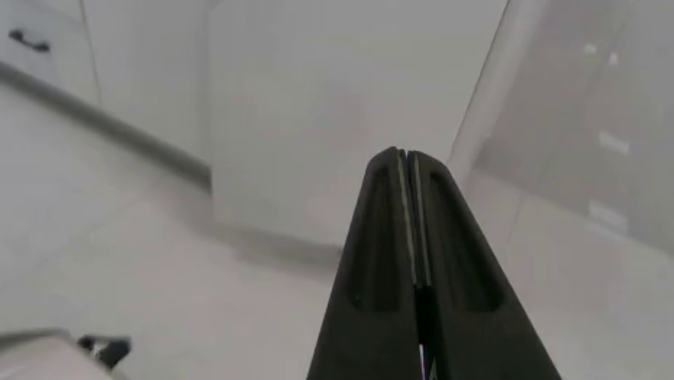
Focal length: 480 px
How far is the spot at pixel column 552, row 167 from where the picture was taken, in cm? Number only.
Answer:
130.3
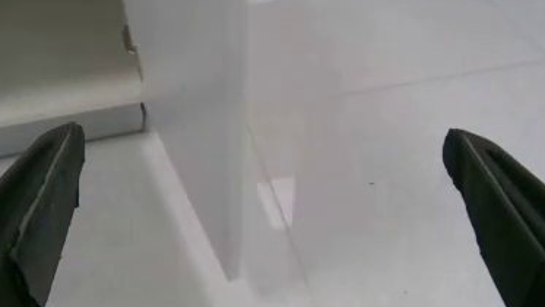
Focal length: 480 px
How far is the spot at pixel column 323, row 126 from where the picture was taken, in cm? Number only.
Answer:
101.3
